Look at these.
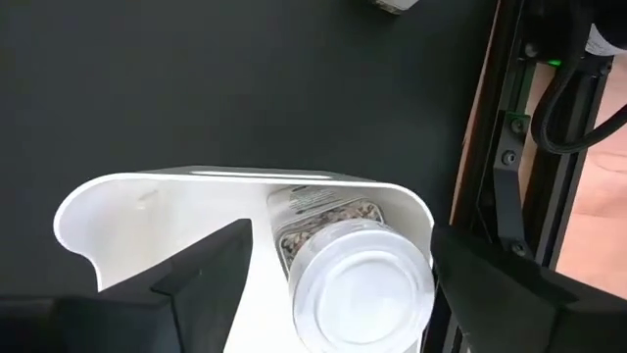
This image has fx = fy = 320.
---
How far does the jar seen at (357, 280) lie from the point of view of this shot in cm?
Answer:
9.1 centimetres
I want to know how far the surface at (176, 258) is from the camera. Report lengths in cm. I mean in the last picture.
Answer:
7.3 centimetres
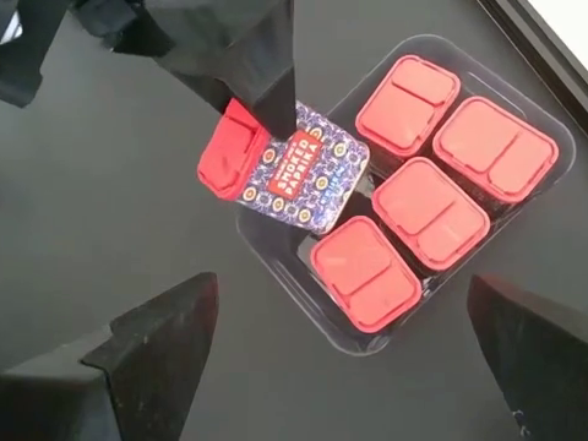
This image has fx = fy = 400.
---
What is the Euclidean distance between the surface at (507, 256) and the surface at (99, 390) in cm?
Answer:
31.1 centimetres
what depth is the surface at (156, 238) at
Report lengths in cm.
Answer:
38.9 centimetres
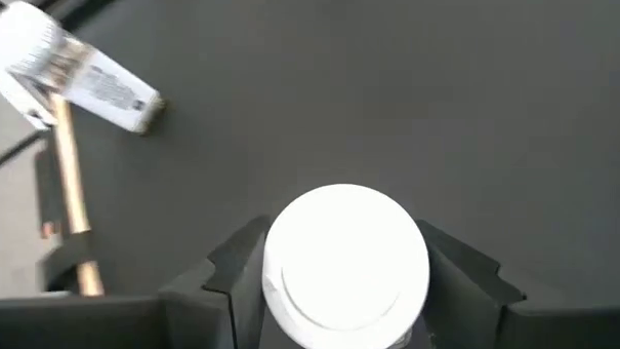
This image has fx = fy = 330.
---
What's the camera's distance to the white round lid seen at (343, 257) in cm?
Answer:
8.8 centimetres
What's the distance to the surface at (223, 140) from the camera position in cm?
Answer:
26.6 centimetres
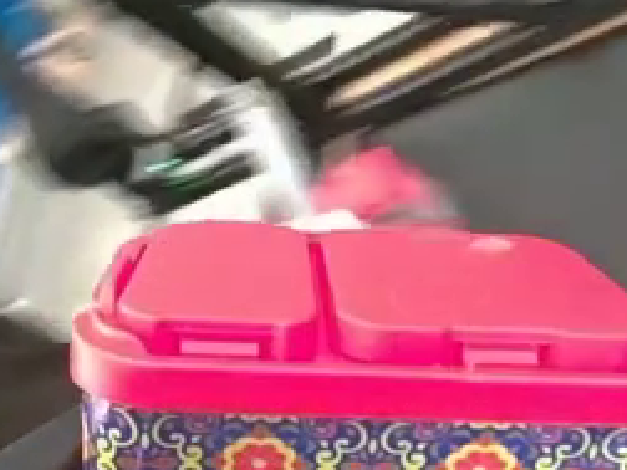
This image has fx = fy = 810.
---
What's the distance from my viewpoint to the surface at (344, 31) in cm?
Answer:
73.4 centimetres
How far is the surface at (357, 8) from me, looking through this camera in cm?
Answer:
56.0 centimetres
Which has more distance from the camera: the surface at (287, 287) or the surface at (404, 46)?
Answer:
the surface at (404, 46)
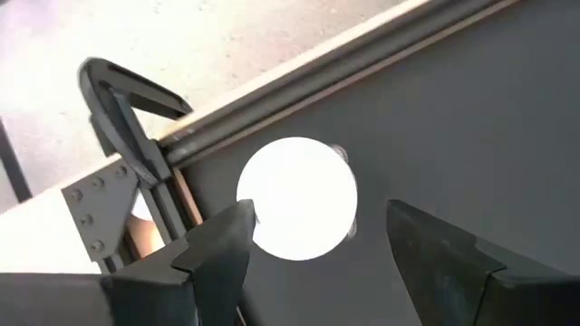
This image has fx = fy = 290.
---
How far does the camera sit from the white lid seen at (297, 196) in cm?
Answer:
10.8 centimetres
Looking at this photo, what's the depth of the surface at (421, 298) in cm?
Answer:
8.2 centimetres
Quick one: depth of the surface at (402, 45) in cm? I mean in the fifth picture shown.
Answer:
19.0 centimetres
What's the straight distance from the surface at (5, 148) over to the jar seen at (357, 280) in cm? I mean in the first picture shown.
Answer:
20.2 centimetres
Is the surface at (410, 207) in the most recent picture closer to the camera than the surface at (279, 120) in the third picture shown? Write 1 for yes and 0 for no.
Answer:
1
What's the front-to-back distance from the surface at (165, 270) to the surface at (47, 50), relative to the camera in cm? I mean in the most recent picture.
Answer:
103.7 centimetres
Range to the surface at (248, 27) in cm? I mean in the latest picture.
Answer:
98.3 centimetres
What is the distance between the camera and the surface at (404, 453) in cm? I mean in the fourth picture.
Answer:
7.9 centimetres
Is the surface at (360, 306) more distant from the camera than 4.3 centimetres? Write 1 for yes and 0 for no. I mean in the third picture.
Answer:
1
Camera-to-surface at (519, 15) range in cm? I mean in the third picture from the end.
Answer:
21.8 centimetres
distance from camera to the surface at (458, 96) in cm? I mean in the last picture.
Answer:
19.7 centimetres
